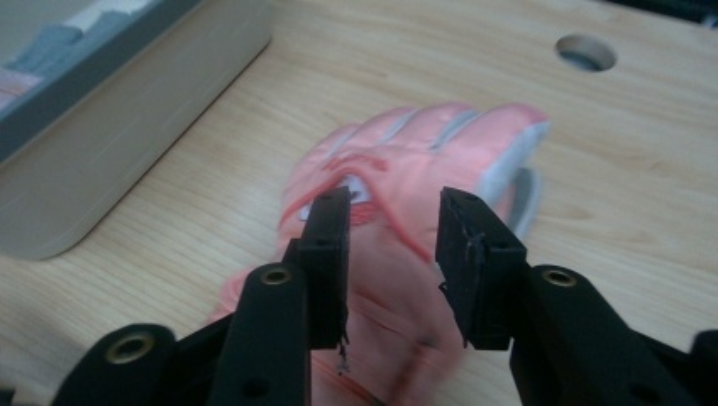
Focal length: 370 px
Who's farther from the camera here, the point at (513, 225) or the point at (283, 181)?
A. the point at (283, 181)
B. the point at (513, 225)
A

Who's farther from the camera here, the point at (63, 222) or the point at (481, 217)?
A. the point at (481, 217)
B. the point at (63, 222)
B

Who's farther from the camera here, the point at (341, 164) or the point at (136, 235)?
A. the point at (136, 235)
B. the point at (341, 164)
A

How far is the point at (241, 115) from me, looking through this camera?
A. 174mm
B. 112mm
C. 270mm
C

How far is it from the point at (513, 225) over to the point at (341, 164)?
A. 69mm
B. 47mm
C. 31mm
D. 102mm
D

